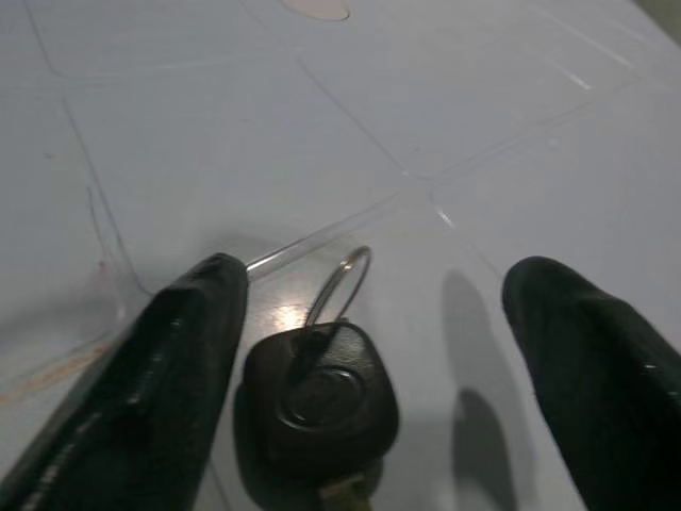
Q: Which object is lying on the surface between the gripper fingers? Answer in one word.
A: Key
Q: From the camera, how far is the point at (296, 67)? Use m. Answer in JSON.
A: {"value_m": 0.214}
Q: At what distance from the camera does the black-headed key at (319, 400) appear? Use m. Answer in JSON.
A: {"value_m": 0.091}
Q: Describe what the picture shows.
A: Two dark gripper fingers are on either side of a black-headed key with a metal ring, lying on a pale, shiny surface with faint lines.
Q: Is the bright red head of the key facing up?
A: The key's head is black, not red.
